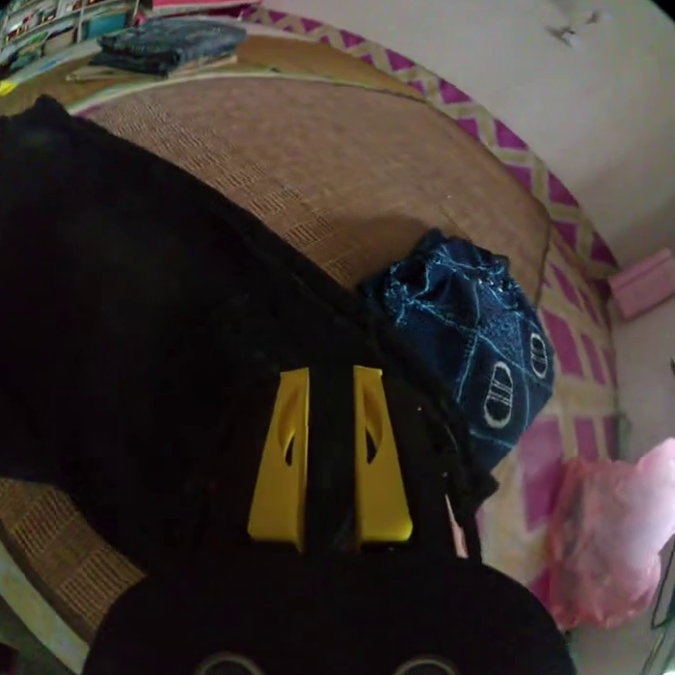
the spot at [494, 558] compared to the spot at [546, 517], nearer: The spot at [494, 558]
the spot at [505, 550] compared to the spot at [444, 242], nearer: The spot at [505, 550]
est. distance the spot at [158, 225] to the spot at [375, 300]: 31 centimetres
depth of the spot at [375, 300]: 35 centimetres
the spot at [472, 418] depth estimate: 33 centimetres
